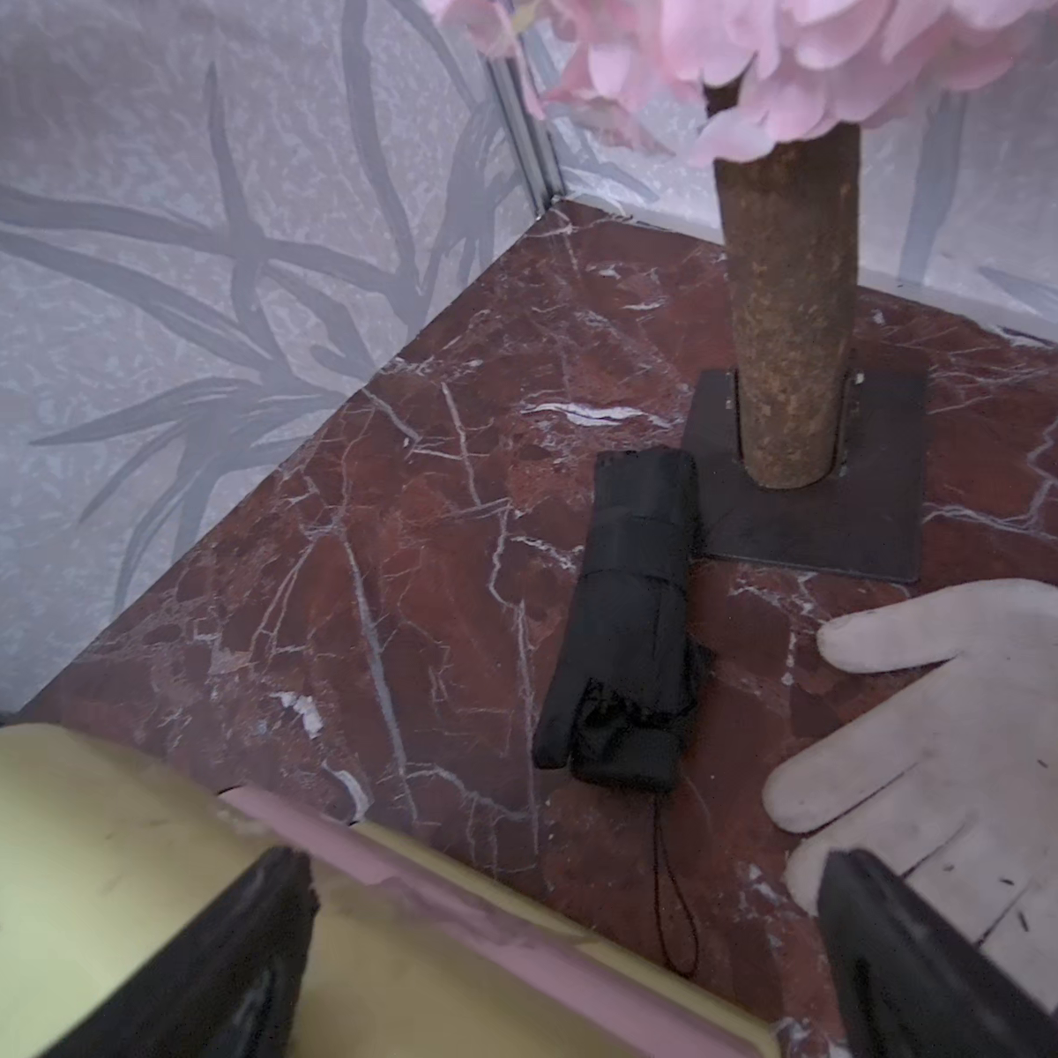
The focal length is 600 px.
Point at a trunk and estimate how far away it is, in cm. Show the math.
Position in the image: (792, 301)
Opposite edges: (731, 307), (855, 307)
Apparent span = 855 - 731 = 124 px
Actual span ~ 5.3 cm
Depth = focal length * actual span / apparent span = 600 * 5.3 / 124 = 25.6 cm
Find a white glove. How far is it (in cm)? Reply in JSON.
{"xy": [1038, 732], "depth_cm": 26.4}
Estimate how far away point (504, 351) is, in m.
0.519
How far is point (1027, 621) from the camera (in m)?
0.284
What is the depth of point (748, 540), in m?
0.354
